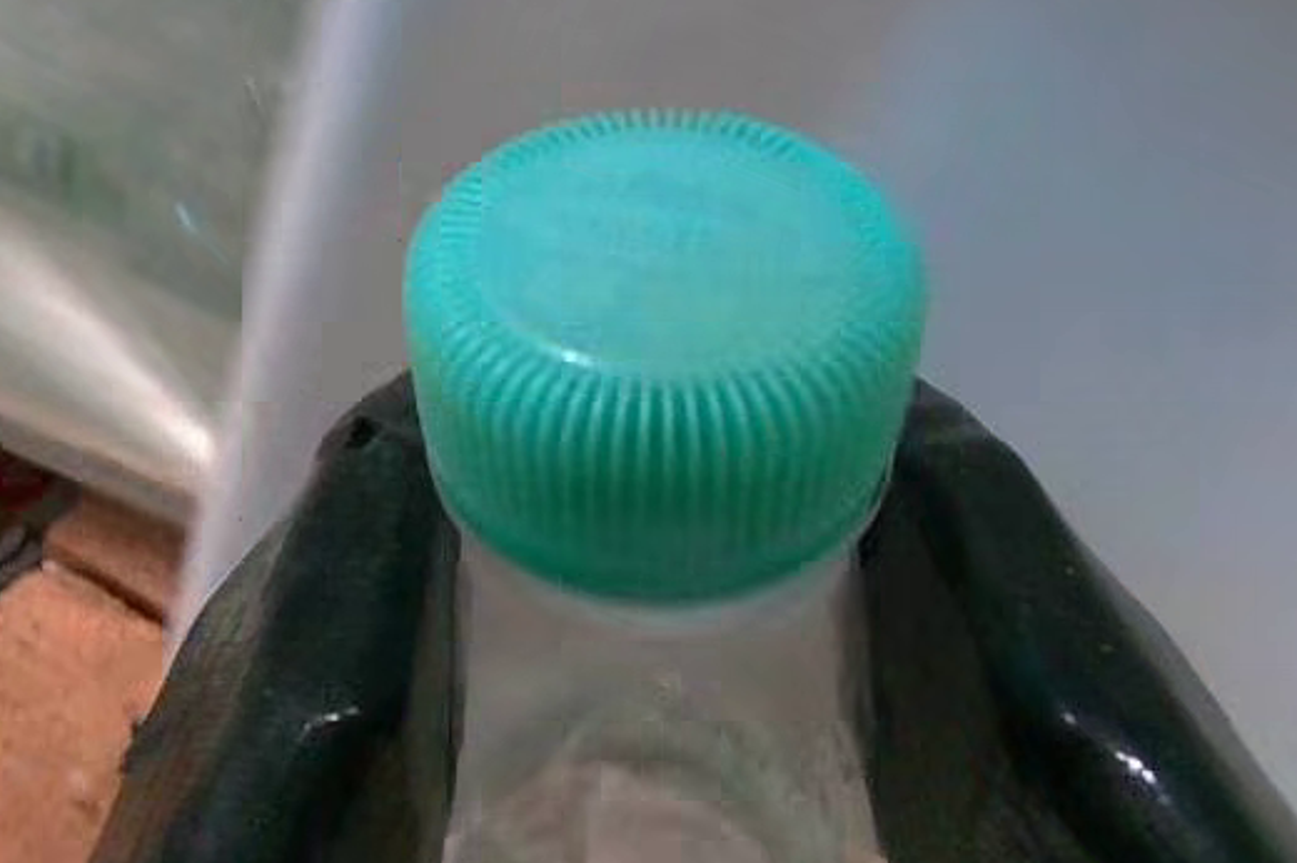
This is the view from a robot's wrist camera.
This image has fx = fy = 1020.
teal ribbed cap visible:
Yep
